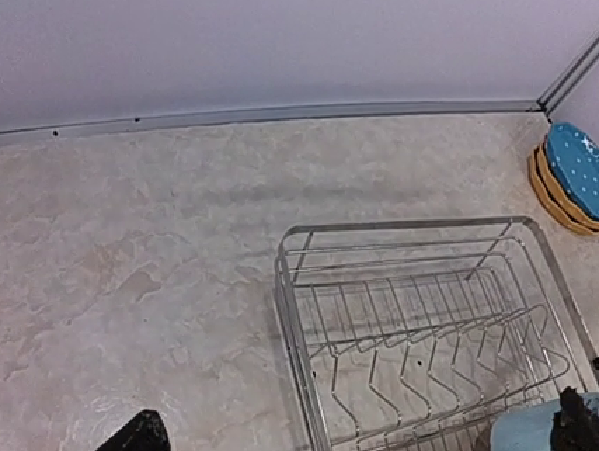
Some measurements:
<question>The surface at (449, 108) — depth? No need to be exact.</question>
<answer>~79 centimeters</answer>
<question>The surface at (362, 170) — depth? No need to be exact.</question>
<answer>~63 centimeters</answer>
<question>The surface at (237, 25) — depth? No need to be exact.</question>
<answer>~52 centimeters</answer>
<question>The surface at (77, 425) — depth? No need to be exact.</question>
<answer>~38 centimeters</answer>
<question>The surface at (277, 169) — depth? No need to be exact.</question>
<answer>~59 centimeters</answer>
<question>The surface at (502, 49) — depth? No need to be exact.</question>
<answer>~73 centimeters</answer>
